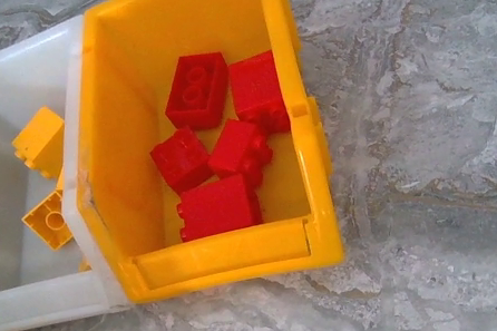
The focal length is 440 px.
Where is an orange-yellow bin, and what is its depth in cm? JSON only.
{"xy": [226, 6], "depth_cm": 26.9}
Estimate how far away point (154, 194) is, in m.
0.283
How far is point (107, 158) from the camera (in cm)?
24.0
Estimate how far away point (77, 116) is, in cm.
24.3
